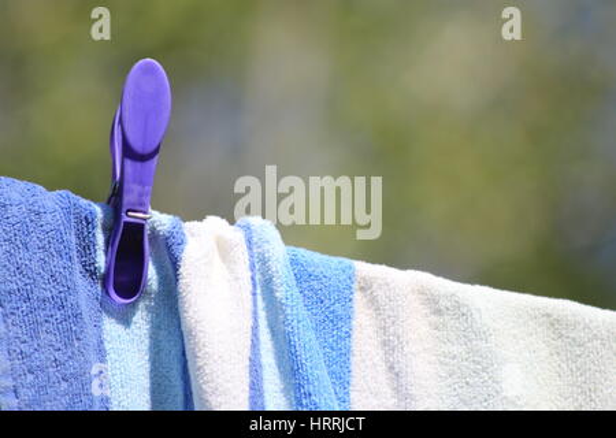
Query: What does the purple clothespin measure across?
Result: 12 millimeters.
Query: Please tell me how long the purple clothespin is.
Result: 79 millimeters.
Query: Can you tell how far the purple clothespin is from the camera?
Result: 425 millimeters.
